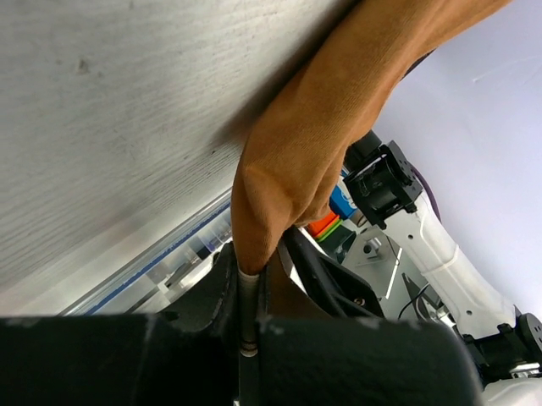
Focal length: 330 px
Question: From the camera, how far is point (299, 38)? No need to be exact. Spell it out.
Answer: nine centimetres

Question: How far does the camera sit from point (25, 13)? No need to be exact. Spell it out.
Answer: three centimetres

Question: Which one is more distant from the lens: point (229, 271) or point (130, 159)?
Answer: point (229, 271)

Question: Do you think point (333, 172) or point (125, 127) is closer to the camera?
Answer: point (125, 127)

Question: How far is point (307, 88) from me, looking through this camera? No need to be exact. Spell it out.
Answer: ten centimetres

